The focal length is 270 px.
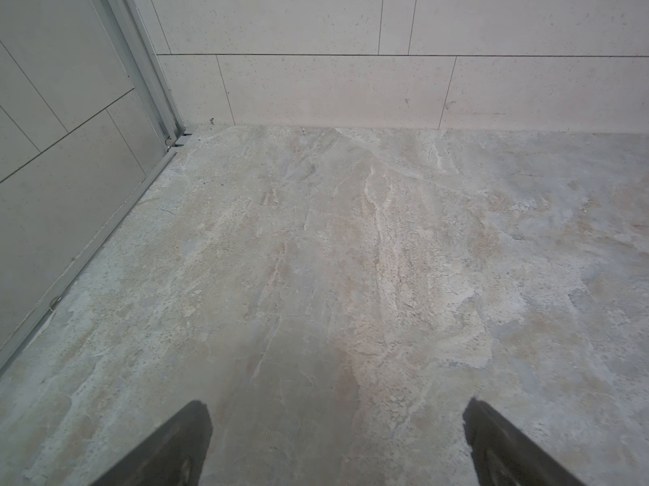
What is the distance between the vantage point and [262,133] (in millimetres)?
382

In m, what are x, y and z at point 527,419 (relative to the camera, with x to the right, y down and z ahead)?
(0.114, 0.093, 0.143)

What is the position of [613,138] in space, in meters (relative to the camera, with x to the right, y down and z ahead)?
(0.376, -0.128, 0.332)

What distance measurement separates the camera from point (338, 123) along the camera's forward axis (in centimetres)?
41.0

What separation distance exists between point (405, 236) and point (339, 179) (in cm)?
10.2

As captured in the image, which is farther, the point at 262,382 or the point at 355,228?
the point at 355,228

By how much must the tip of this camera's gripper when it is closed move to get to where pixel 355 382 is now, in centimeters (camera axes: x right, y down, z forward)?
(1.3, 2.7, 6.8)

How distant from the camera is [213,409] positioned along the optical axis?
15.9 centimetres

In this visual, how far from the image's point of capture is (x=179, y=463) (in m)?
0.08

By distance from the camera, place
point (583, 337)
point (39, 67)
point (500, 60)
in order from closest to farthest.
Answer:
point (583, 337) → point (39, 67) → point (500, 60)

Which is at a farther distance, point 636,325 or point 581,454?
point 636,325

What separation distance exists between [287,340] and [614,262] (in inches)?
10.75

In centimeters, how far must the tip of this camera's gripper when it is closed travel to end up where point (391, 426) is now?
7.4

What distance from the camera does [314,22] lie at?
13.26 inches

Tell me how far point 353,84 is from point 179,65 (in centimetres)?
24.3

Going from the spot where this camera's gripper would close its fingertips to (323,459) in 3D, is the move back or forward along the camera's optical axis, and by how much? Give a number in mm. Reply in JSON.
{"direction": "forward", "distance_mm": 46}

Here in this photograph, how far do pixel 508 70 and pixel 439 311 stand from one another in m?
0.33

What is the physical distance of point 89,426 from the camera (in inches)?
6.19

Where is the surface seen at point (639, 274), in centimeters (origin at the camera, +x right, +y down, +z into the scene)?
(25.5, 2.4, 20.3)

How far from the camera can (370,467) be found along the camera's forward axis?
0.447 ft

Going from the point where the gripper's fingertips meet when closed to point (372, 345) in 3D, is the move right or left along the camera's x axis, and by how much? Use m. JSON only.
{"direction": "right", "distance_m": 0.025}

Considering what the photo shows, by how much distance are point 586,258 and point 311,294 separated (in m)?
0.23

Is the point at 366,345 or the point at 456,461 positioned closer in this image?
the point at 456,461

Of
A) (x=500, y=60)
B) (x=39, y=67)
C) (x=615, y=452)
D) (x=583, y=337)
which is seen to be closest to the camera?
(x=615, y=452)

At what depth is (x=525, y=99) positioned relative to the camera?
0.36m

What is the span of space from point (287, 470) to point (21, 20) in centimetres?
39.5

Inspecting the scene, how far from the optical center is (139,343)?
18.8cm
